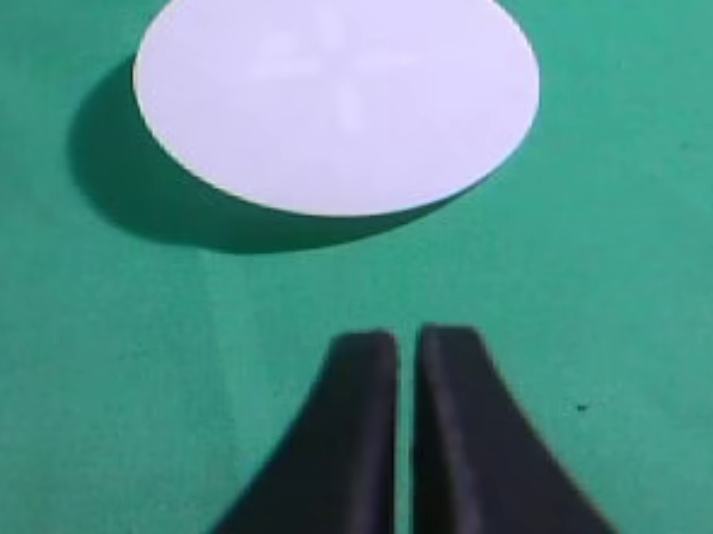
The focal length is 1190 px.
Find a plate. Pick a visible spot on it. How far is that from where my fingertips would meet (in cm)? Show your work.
Where the fingertips would meet: pixel (411, 419), depth: about 12.0 cm
Plate: pixel (334, 83), depth: about 34.6 cm
Forward = object depth - fingertip depth = 34.6 - 12.0 = 22.6 cm
Right of the fingertips: about -1.8 cm
Down from the fingertips: about -3.9 cm
Total distance = sqrt(forward^2 + right^2 + down^2) = sqrt(22.6^2 + (-1.8)^2 + (-3.9)^2) = 23.0 cm
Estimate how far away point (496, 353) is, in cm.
27.5
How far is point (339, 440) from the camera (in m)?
0.092
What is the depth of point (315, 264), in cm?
30.1
